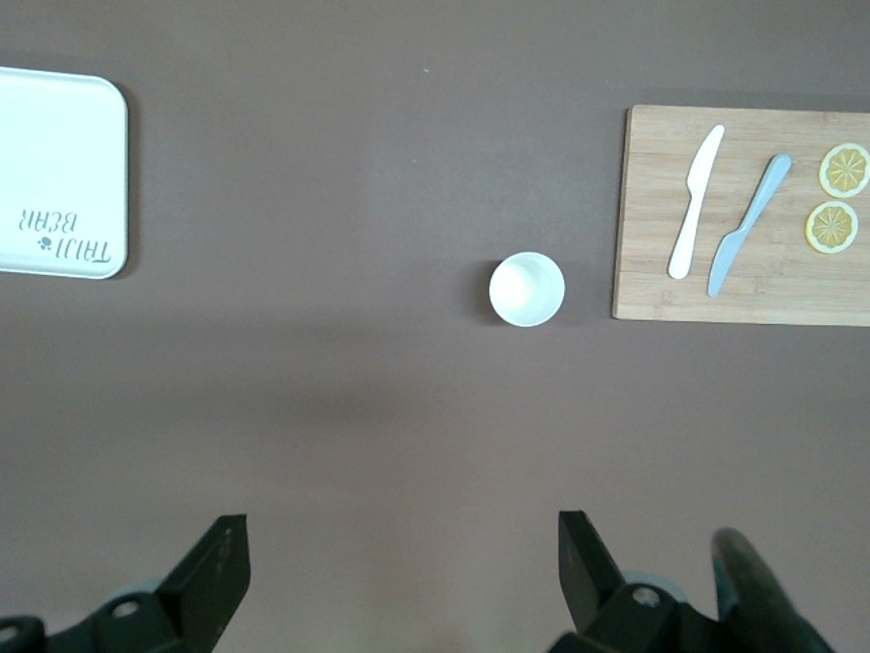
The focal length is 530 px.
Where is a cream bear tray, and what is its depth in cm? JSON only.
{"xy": [61, 174], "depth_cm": 58.7}
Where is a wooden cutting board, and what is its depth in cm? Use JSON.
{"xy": [741, 215], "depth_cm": 59.2}
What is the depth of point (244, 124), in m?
0.585
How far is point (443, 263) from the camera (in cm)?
61.1
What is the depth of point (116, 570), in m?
0.660
